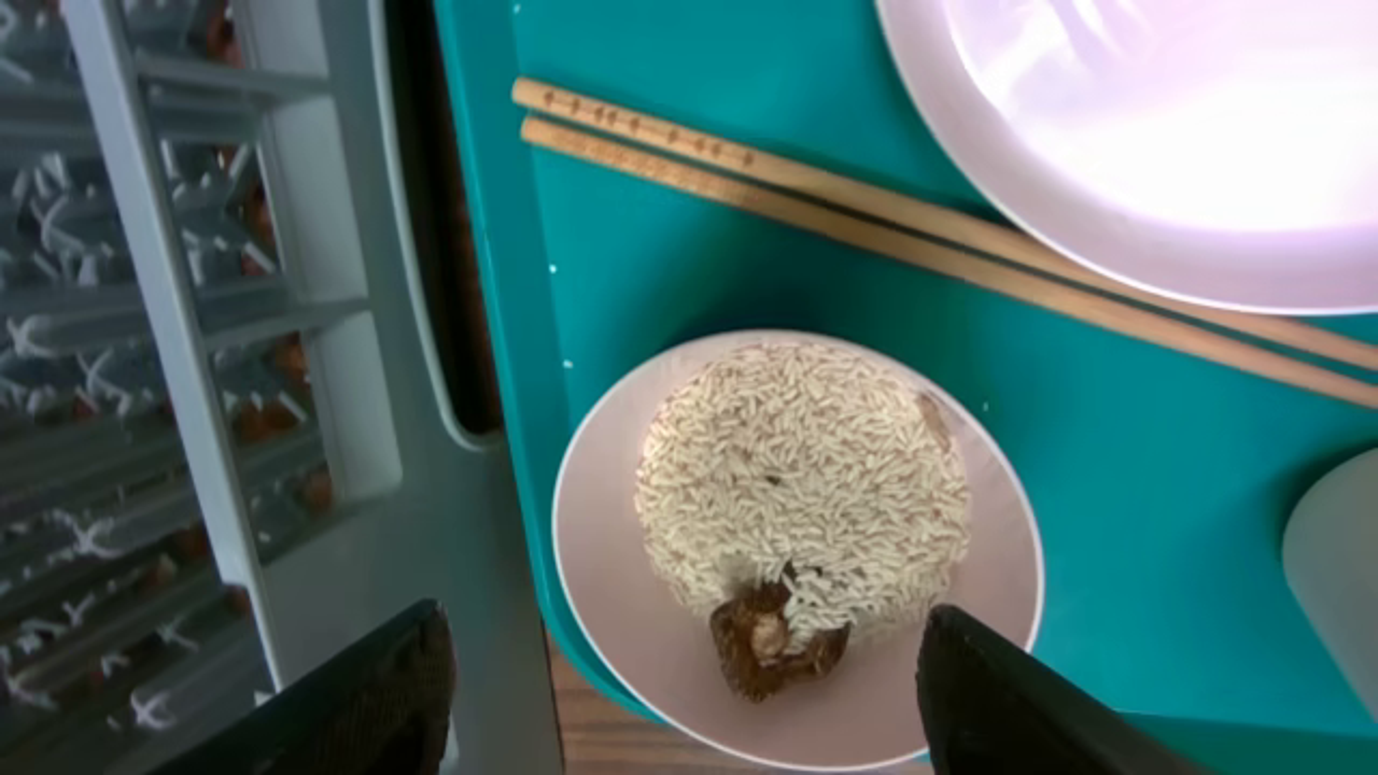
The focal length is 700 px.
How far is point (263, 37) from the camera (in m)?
0.155
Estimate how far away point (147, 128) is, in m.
0.129
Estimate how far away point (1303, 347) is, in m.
0.162
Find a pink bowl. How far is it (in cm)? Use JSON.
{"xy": [840, 724], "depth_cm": 18.6}
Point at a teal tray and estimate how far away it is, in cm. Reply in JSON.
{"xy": [1170, 451], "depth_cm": 18.0}
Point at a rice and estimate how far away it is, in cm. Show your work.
Location: (802, 472)
Endpoints: (647, 435), (960, 556)
Apparent span = sqrt((960 - 647)**2 + (556 - 435)**2) = 336 px
Actual span ~ 9.4 cm
Depth = focal length * actual span / apparent span = 700 * 9.4 / 336 = 19.6 cm
